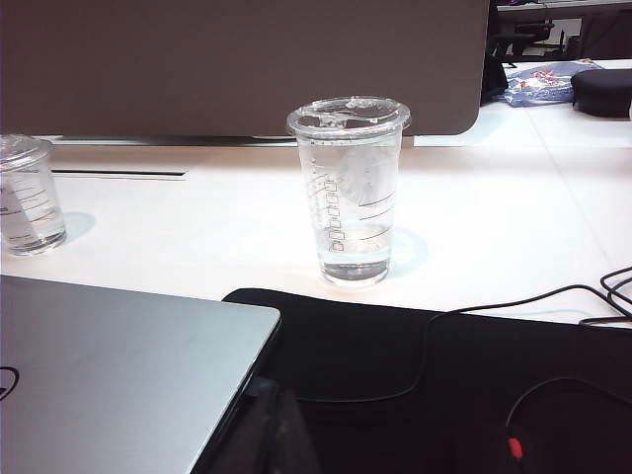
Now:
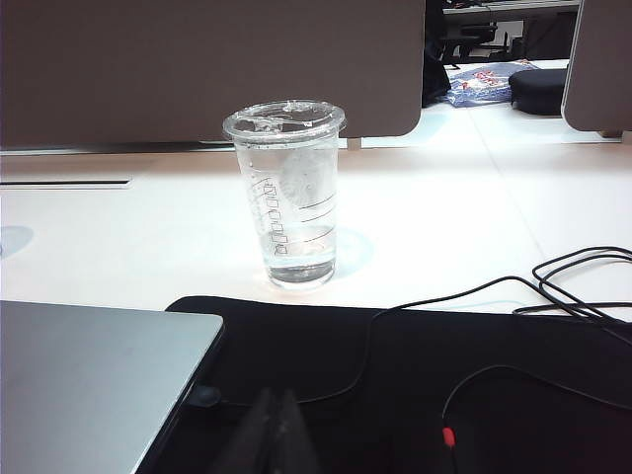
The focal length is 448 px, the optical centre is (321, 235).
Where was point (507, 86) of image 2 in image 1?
[568, 86]
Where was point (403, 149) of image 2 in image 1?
[459, 149]
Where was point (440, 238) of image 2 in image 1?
[499, 242]
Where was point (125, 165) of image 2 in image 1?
[181, 157]
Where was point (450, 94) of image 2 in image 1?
[507, 93]
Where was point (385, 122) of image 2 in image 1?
[440, 121]
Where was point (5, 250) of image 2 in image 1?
[69, 234]
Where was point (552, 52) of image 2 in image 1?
[611, 52]
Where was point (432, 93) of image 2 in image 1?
[487, 92]
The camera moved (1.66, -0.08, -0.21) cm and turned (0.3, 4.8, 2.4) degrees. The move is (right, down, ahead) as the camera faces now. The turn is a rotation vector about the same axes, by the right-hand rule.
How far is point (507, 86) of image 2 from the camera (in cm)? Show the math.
Match in image 1: (568, 86)
Lens distortion: small
With the camera's turn undone = (568, 86) rotated by (-0.3, -4.8, -2.4) degrees = (515, 86)
Parallax in x = 515 - 507 = 8 px, too small to triangulate
Depth by eye ≈ 93.9 cm
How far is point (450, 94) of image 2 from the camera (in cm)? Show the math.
Match in image 1: (507, 93)
Lens distortion: small
With the camera's turn undone = (507, 93) rotated by (-0.3, -4.8, -2.4) degrees = (458, 93)
Parallax in x = 458 - 450 = 8 px, too small to triangulate
Depth by eye ≈ 96.9 cm
